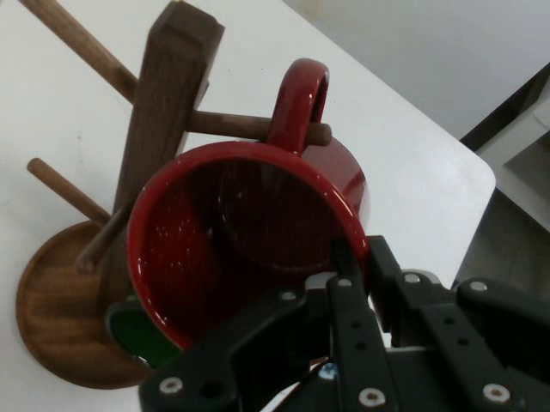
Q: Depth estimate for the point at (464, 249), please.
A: It's roughly 60.3 cm from the lens.
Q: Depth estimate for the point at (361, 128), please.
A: It's roughly 63.3 cm from the lens.
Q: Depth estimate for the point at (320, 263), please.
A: It's roughly 25.3 cm from the lens.
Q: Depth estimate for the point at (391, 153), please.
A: It's roughly 63.1 cm from the lens.
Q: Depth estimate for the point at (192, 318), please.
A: It's roughly 22.2 cm from the lens.
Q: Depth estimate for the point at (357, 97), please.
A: It's roughly 65.6 cm from the lens.
